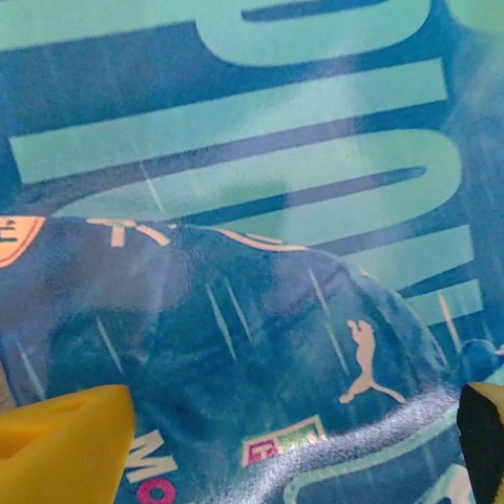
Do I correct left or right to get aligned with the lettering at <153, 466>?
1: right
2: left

2

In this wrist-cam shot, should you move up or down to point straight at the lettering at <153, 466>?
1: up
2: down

2

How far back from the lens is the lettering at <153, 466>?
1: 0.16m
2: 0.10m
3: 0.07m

2

